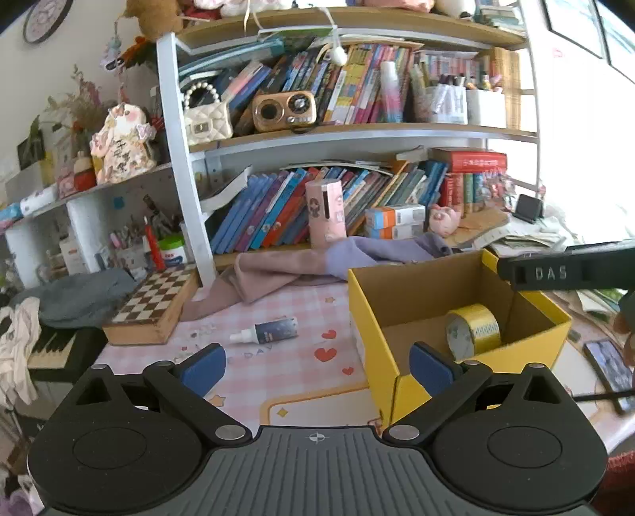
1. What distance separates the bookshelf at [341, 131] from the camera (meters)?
Its depth is about 0.613 m.
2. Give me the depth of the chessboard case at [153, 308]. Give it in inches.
I'd say 20.8 in.
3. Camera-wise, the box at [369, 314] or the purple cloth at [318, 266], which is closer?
The box is closer to the camera.
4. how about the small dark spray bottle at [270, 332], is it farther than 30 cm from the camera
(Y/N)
Y
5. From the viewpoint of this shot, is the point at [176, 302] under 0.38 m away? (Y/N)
N
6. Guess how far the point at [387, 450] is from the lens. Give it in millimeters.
54 mm.
